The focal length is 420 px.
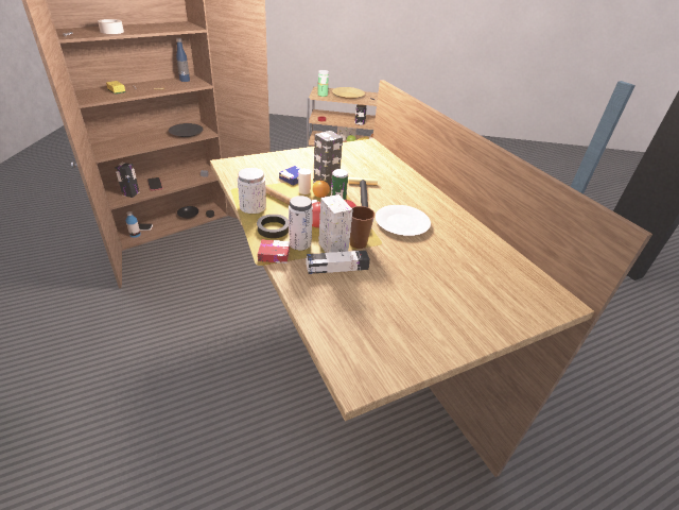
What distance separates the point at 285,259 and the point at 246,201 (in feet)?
0.949

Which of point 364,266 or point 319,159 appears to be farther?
point 319,159

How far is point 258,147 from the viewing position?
2.629 metres

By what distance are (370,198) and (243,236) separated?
155.4cm

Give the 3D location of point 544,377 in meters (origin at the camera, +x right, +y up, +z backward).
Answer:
(0.659, -0.394, -1.365)

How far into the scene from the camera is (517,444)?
156.7 cm

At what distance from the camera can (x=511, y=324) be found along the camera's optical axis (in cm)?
109.0

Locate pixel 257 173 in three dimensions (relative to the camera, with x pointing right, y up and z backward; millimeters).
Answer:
(-264, 260, -1362)

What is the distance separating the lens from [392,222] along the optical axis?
4.662ft

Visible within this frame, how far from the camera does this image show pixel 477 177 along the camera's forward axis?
1436 mm

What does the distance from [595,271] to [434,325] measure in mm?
461

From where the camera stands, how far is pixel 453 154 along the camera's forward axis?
1519 millimetres

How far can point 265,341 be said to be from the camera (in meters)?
2.191

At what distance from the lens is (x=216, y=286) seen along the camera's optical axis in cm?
249.0

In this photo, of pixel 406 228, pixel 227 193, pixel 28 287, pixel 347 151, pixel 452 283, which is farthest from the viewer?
pixel 28 287

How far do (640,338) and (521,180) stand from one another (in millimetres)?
1746

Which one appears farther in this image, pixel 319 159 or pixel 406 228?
pixel 319 159
